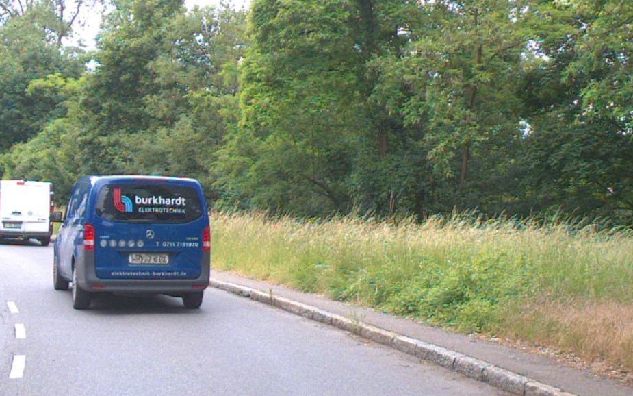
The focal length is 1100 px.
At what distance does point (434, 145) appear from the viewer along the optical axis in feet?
105

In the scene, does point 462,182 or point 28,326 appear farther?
point 462,182

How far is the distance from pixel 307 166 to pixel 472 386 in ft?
94.2

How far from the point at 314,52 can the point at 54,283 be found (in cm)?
1387

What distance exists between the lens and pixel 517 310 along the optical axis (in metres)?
12.8

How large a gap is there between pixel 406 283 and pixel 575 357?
4946 mm

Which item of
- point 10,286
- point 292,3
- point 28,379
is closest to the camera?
point 28,379

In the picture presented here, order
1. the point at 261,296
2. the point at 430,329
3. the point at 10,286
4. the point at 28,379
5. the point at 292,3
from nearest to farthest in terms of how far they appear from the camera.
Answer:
1. the point at 28,379
2. the point at 430,329
3. the point at 261,296
4. the point at 10,286
5. the point at 292,3

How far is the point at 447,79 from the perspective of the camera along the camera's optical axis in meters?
33.7

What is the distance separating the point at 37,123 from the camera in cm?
7558

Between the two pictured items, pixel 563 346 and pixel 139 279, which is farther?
pixel 139 279

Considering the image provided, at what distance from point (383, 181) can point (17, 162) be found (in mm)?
38657

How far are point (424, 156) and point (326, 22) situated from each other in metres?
4.65

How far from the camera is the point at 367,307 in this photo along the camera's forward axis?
16626 mm

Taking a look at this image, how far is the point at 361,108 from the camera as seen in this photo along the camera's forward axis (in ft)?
103

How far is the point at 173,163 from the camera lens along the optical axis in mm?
42977

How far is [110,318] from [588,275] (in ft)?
20.8

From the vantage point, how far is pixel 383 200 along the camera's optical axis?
3127 cm

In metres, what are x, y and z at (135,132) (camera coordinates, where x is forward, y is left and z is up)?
(47.00, 7.72, 2.64)

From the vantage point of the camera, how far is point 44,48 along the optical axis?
77861 mm

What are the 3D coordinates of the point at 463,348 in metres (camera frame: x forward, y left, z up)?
(11.30, -1.51, -1.47)

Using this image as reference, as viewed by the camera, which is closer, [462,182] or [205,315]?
[205,315]

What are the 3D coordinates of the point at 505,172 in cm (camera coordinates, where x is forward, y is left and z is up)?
(3785, -647, 81)
